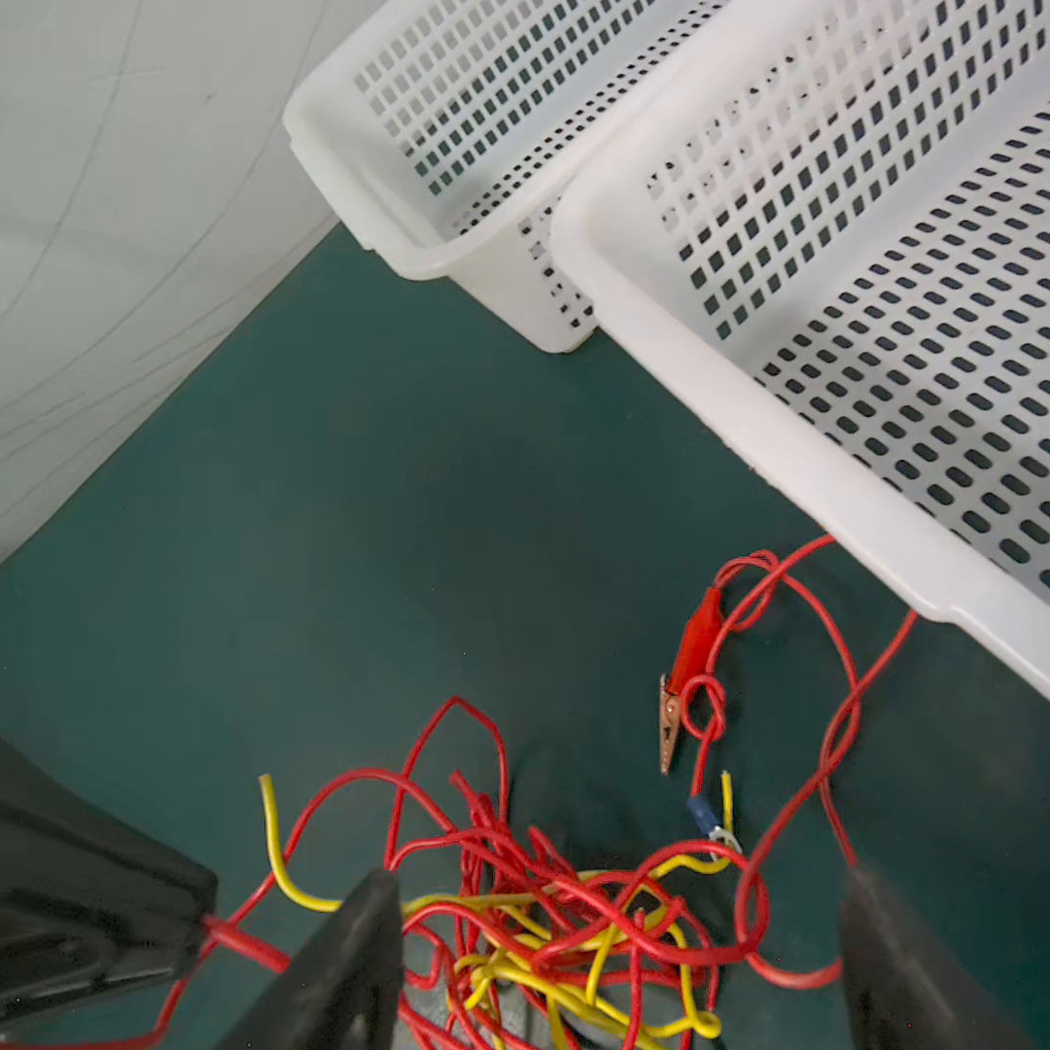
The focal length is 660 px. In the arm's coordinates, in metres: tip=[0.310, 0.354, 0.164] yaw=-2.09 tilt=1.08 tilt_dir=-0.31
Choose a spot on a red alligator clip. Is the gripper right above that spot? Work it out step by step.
Red alligator clip: pixel (694, 640)
Spot straight below the gripper: (771, 948)
Error right in the image: about -0.014 m
Error up in the image: about 0.097 m
Image right, in the arm's axes = (cos(yaw), sin(yaw)) = (cos(-2.09), sin(-2.09)) = (-0.496, -0.868)
Image up, in the arm's axes = (-sin(yaw), cos(yaw)) = (0.868, -0.496)
Move = error right * image right + error up * image up = -0.014 * (-0.496, -0.868) + 0.097 * (0.868, -0.496) = (0.091, -0.036) m
Goal = tip + move = (0.310, 0.354) + (0.091, -0.036) = (0.401, 0.318) m
Distance to move = sqrt(0.091^2 + (-0.036)^2) = 0.098 m
Lined up (within 0.02 m)? 0.098 >= 0.02, so no
